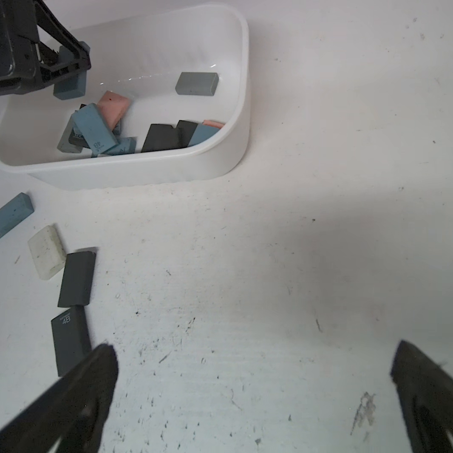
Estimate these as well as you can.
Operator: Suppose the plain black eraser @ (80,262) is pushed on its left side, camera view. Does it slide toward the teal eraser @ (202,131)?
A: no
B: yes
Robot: B
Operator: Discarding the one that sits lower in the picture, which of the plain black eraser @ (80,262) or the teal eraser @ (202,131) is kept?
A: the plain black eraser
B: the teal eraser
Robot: B
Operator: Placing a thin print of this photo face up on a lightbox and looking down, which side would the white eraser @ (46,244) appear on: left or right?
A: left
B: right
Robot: A
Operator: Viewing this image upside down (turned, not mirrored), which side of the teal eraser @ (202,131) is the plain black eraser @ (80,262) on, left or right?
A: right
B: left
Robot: A
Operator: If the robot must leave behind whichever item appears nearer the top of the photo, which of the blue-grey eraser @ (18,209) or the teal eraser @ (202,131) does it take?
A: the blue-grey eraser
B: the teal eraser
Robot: A
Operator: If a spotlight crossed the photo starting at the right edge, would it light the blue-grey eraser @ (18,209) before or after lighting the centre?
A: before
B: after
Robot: B
